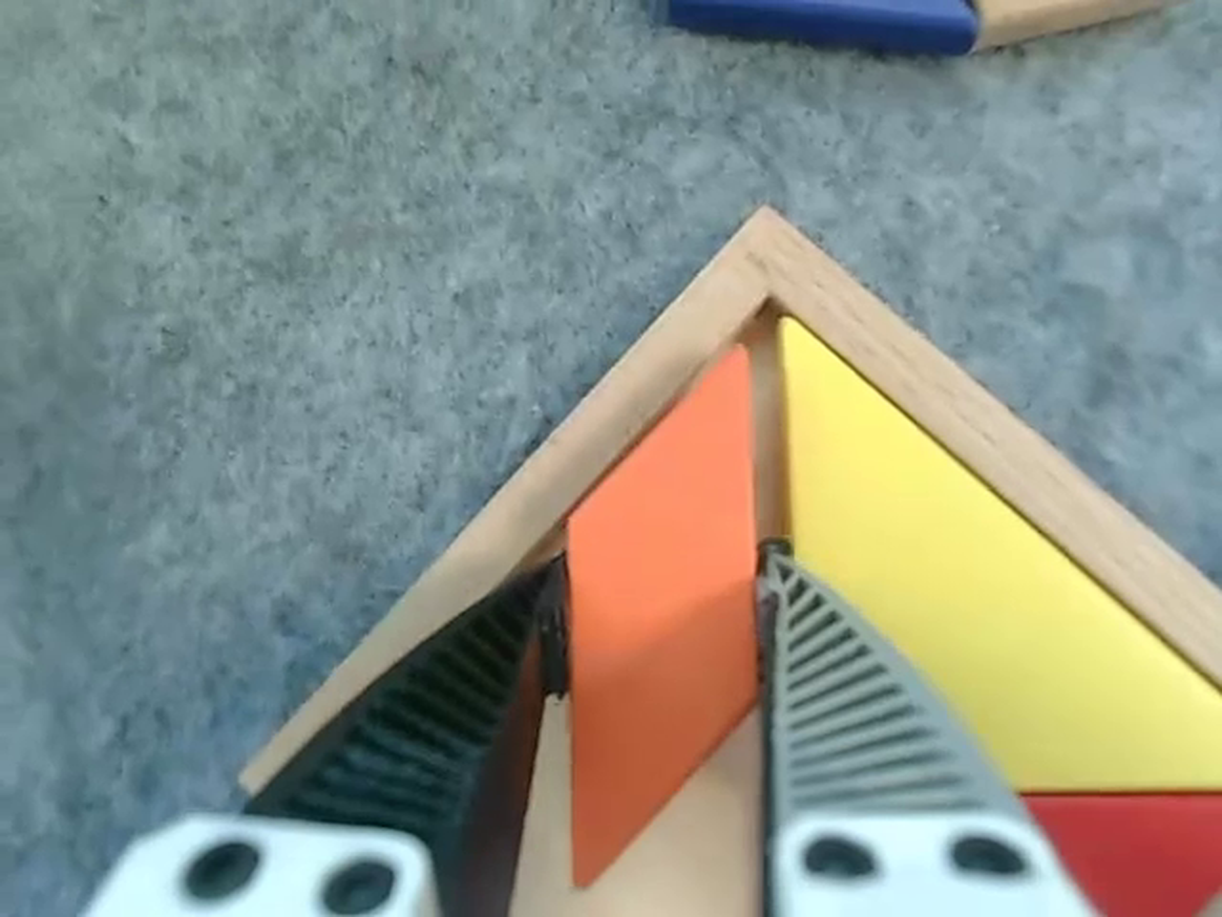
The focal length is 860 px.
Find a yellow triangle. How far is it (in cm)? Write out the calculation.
Pixel: (955, 595)
Edge pixels: (789, 448), (1174, 790)
Size in the image = √((1174 − 789)² + (790 − 448)²) = 515 px
Real size ≈ 7.0 cm
Distance from the camera = focal length × real size / size in the image = 860 × 7.0 / 515 = 11.7 cm
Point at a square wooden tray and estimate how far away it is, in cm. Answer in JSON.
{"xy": [575, 461], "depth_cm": 13.3}
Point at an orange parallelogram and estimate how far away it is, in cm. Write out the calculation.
Pixel: (669, 480)
Edge pixels: (568, 616), (753, 616)
Size in the image = 753 − 568 = 185 px
Real size ≈ 2.6 cm
Distance from the camera = focal length × real size / size in the image = 860 × 2.6 / 185 = 12.1 cm
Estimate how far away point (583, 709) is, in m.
0.122
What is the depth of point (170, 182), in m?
0.153
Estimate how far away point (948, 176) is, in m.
0.138
